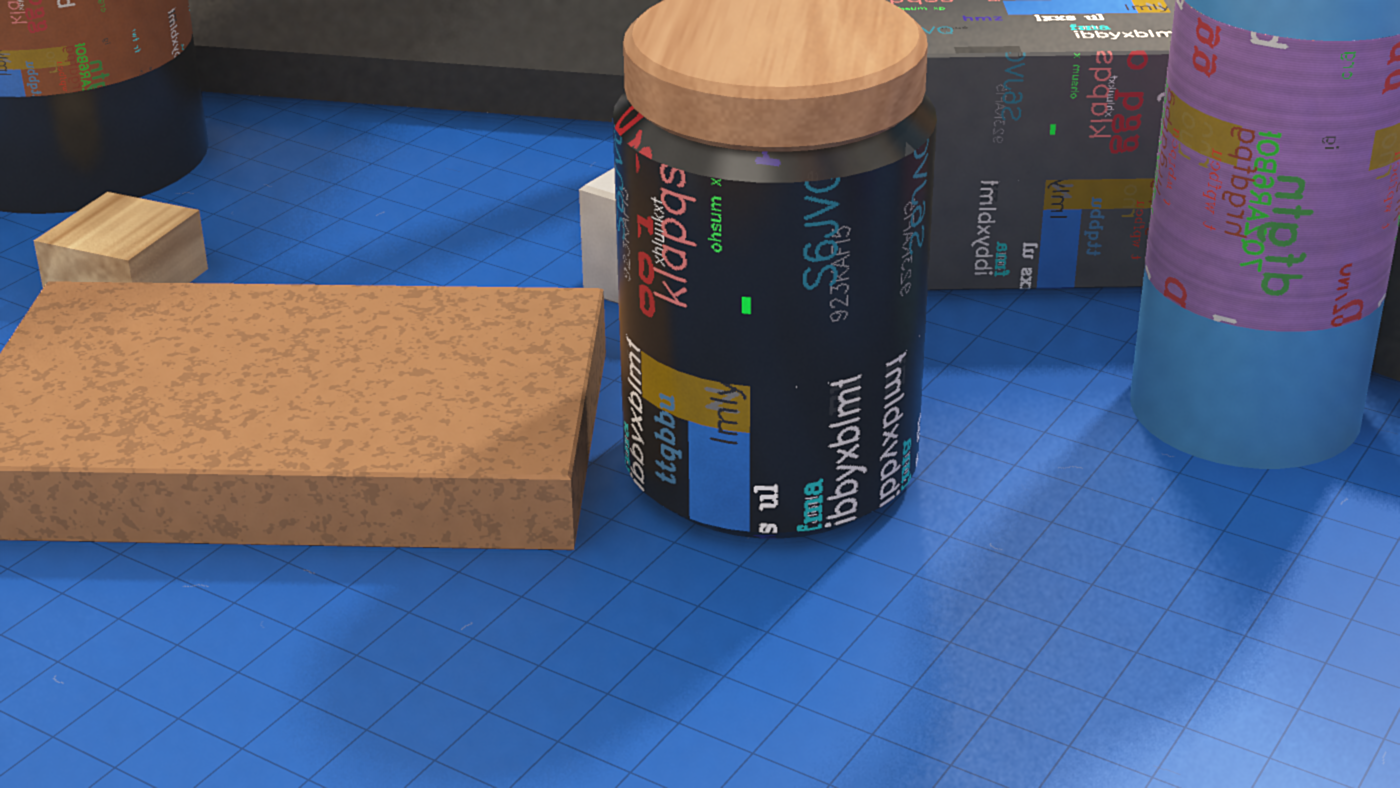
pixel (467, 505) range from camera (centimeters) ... 49.1
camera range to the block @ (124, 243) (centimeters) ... 59.4
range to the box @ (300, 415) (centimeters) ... 51.0
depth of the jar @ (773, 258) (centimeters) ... 45.4
